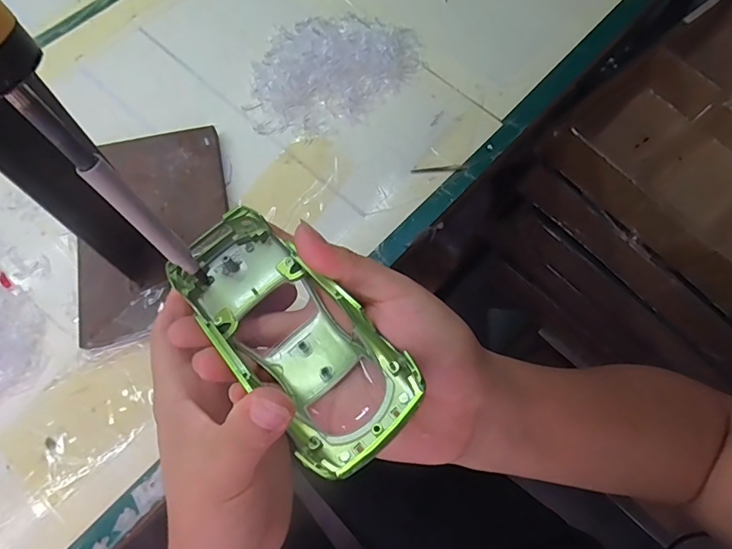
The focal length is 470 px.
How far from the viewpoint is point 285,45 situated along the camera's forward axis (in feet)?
1.268

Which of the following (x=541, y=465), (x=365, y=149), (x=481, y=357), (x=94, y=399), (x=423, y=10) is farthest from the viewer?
(x=423, y=10)

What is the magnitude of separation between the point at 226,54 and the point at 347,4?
0.375 feet

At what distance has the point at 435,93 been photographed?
0.377 m

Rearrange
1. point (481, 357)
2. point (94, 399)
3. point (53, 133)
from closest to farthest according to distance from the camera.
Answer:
point (53, 133) < point (481, 357) < point (94, 399)

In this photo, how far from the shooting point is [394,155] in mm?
357

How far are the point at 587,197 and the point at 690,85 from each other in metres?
0.148

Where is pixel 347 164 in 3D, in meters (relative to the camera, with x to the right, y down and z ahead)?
(-0.014, -0.082, 0.353)

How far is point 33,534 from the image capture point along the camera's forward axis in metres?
0.262

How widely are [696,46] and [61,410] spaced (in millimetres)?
734

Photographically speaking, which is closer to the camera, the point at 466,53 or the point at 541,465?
the point at 541,465

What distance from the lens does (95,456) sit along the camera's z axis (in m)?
0.278

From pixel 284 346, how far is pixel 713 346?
1.339 feet

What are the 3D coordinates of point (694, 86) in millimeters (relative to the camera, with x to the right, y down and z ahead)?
(314, -179, 452)

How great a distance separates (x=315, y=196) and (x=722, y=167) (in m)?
0.402

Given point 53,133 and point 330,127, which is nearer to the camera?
point 53,133

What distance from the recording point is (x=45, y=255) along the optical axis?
0.322 metres

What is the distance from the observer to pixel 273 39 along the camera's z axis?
1.286ft

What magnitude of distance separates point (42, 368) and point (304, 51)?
0.295 meters

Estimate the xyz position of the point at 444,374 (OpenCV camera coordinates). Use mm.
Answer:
(31, 40, 188)

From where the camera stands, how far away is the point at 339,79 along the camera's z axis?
1.220 feet

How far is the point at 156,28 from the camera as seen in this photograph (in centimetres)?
39.6

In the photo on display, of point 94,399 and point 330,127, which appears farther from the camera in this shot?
point 330,127
